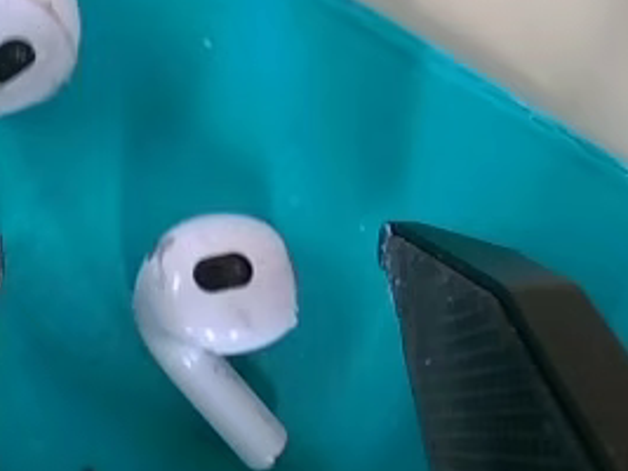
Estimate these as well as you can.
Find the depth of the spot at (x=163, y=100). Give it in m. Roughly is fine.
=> about 0.11 m
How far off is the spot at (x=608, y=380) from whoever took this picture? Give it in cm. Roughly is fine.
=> about 7 cm
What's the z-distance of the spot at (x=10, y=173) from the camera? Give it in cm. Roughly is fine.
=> about 11 cm
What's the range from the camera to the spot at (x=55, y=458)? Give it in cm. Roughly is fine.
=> about 12 cm
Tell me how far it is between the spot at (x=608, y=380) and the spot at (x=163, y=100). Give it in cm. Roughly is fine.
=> about 6 cm
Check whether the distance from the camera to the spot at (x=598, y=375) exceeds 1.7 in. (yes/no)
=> yes
